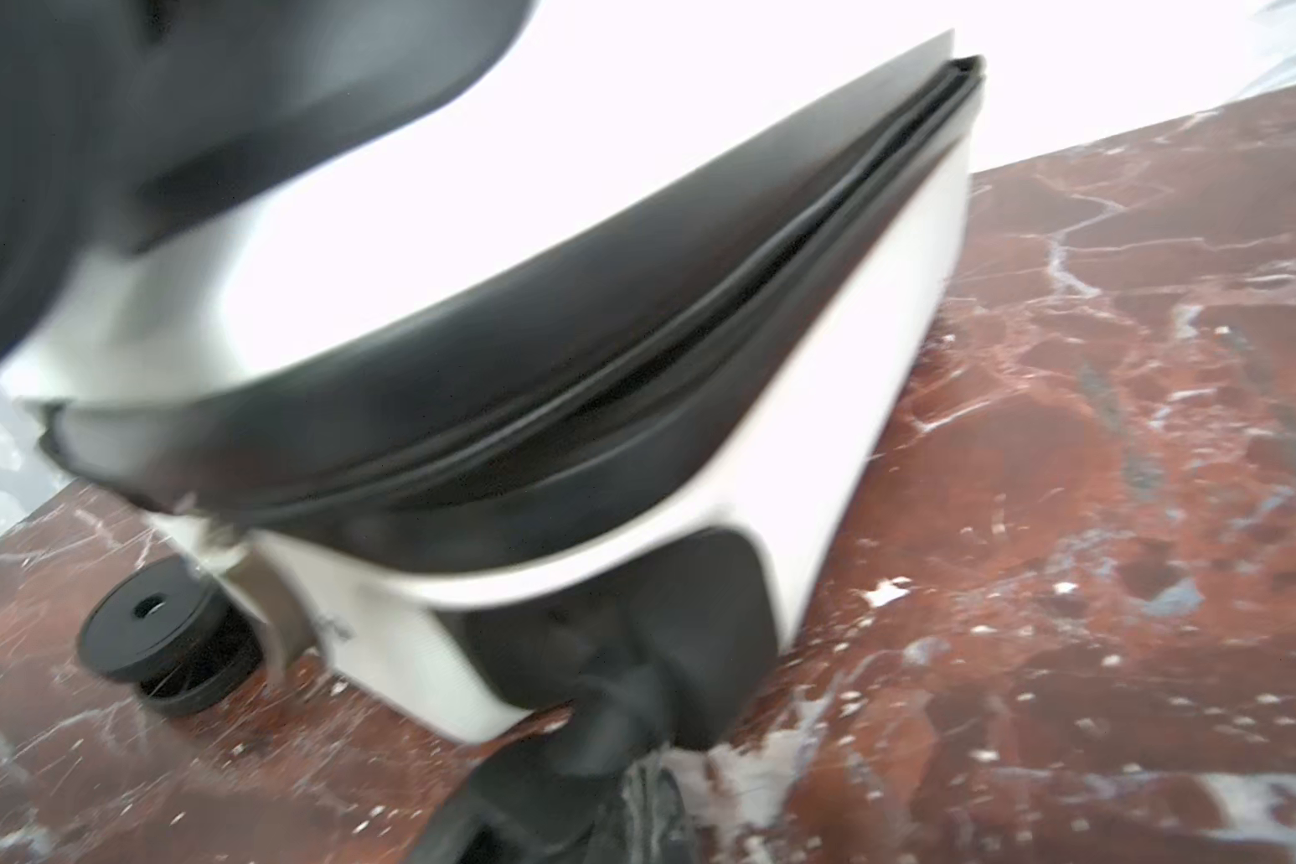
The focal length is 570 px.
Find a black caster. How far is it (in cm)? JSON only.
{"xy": [166, 638], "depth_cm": 23.4}
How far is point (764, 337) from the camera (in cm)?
10.6
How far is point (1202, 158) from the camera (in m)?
0.363
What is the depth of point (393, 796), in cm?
19.3
